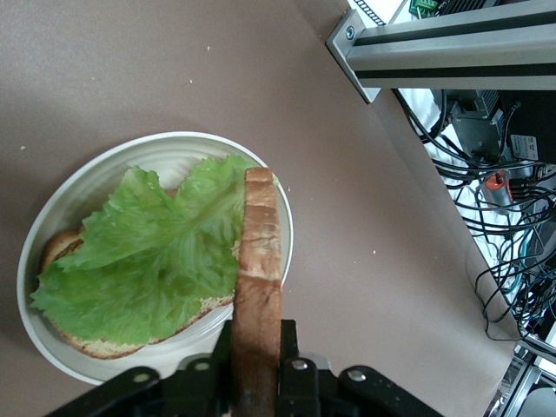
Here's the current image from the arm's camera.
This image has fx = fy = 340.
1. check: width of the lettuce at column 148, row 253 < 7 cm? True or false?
false
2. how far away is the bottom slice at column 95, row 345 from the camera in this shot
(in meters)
About 0.226 m from the camera.
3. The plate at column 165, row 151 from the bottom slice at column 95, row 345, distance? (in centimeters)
roughly 14.0 cm
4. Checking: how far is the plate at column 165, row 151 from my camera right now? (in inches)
I'd estimate 9.1 in.
